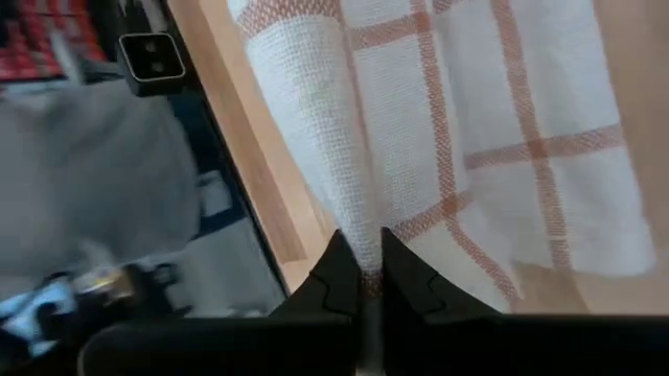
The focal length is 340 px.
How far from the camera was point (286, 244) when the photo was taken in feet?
0.941

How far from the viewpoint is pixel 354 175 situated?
3.49 inches

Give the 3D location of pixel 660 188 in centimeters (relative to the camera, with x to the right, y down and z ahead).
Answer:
(10.2, 0.0, 10.5)

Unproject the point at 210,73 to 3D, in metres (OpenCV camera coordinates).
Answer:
(-0.106, -0.101, 0.292)

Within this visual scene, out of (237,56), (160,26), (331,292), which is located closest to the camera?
(331,292)

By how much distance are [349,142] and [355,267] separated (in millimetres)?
33

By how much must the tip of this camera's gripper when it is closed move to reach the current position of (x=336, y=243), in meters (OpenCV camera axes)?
(-0.010, -0.004, -0.018)

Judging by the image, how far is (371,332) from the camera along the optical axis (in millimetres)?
83

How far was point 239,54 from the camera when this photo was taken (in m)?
0.251

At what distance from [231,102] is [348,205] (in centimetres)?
22.7

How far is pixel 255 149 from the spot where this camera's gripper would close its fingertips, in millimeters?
191

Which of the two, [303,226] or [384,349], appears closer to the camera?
[384,349]

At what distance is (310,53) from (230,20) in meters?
0.194

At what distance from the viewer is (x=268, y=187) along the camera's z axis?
28.0 centimetres

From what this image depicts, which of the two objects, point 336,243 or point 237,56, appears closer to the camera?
point 336,243

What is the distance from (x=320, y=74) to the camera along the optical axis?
89mm

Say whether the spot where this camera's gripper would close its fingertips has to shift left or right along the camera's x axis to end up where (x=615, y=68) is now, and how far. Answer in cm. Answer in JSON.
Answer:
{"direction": "right", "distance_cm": 7.7}

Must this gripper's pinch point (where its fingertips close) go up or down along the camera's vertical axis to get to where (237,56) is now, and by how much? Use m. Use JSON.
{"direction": "up", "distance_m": 0.119}

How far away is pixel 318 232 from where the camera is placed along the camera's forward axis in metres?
0.248

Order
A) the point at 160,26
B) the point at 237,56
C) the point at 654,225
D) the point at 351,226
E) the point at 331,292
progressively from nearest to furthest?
the point at 331,292 → the point at 351,226 → the point at 654,225 → the point at 237,56 → the point at 160,26

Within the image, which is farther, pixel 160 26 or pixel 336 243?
pixel 160 26

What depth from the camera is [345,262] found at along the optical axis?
79 millimetres

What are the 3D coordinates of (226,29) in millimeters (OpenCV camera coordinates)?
(-81, -121, 256)

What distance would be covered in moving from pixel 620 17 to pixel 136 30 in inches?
13.46

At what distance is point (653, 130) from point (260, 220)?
267 mm

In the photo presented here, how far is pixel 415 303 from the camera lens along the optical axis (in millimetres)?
62

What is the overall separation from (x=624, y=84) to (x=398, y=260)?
0.303ft
